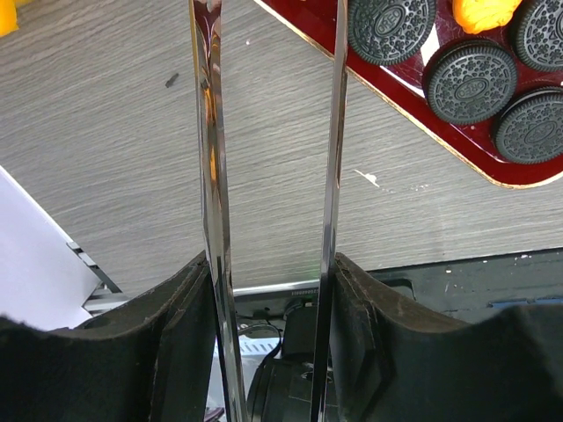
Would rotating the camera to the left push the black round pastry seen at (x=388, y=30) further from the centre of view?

yes

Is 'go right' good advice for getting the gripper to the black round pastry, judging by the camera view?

yes

